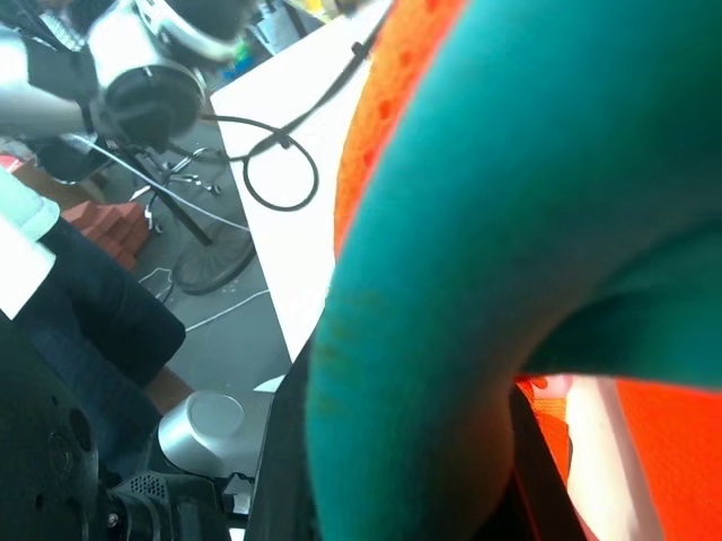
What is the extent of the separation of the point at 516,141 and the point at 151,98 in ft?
0.97

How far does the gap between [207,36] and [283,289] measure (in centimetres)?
18.3

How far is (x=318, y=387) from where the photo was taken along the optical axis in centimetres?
6.2

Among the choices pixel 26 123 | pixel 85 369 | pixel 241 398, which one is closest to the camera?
pixel 26 123

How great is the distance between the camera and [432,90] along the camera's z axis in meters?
0.05

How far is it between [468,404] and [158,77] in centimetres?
29.4

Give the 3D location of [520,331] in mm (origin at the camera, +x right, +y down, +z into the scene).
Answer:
(24, 9, 63)

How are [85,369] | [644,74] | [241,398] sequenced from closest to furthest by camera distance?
[644,74] < [241,398] < [85,369]

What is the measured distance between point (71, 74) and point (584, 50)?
336 mm

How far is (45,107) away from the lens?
289 millimetres

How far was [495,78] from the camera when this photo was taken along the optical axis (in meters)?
0.05

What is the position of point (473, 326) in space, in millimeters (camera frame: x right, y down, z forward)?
(16, 7, 58)

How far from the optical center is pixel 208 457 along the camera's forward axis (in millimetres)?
389

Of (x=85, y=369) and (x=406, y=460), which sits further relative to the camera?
(x=85, y=369)

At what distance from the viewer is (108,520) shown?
275 millimetres

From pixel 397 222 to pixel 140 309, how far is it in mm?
826

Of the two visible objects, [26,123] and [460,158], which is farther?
[26,123]

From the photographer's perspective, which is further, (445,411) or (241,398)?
(241,398)

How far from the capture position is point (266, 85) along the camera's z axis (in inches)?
26.00

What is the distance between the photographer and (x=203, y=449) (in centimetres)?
38.8

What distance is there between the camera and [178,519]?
31.7 centimetres

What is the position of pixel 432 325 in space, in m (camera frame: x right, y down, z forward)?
(0.010, 0.007, 0.057)

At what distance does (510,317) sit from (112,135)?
12.71 inches
